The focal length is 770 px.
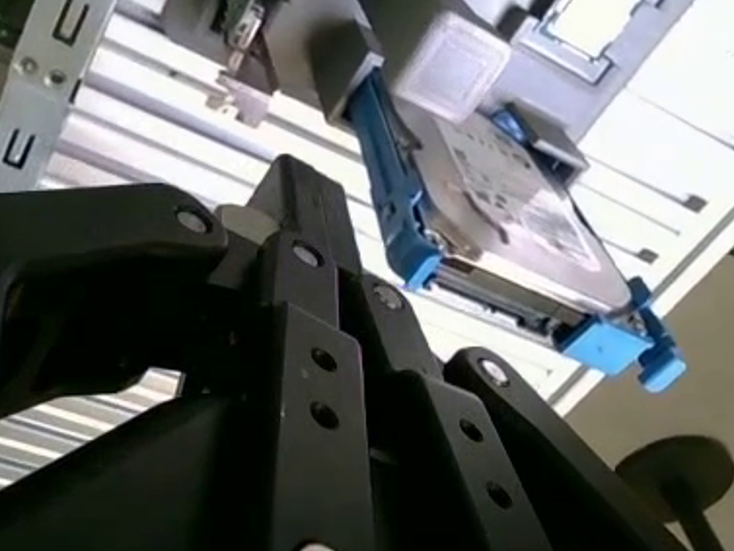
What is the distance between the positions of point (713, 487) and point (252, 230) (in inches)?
87.73

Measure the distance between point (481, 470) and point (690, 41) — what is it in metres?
0.363

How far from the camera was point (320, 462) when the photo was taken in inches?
3.00

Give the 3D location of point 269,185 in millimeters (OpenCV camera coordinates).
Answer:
(-19, -18, 150)

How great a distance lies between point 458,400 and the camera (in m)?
0.102

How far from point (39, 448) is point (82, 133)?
0.221m

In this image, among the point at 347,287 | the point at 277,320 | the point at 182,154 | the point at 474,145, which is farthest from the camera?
the point at 182,154

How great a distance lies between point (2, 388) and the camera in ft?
0.286

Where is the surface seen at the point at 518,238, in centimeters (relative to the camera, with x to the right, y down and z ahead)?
(5.4, -1.4, 28.6)

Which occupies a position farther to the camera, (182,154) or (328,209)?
(182,154)

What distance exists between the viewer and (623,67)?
15.16 inches

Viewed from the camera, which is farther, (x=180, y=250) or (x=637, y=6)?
(x=637, y=6)

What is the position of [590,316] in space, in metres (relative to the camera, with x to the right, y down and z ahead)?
(0.076, 0.014, 0.278)

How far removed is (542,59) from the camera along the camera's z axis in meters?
0.367

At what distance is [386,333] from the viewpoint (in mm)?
115

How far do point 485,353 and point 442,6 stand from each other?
0.128m

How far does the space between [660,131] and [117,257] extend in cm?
38.5

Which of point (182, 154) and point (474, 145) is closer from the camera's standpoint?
point (474, 145)

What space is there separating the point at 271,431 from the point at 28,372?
35 millimetres

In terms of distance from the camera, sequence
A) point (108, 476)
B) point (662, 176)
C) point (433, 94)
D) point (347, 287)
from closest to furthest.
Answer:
1. point (108, 476)
2. point (347, 287)
3. point (433, 94)
4. point (662, 176)

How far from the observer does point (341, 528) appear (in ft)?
0.230

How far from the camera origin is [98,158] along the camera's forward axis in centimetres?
37.5

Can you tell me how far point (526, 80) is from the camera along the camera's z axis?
0.382 m
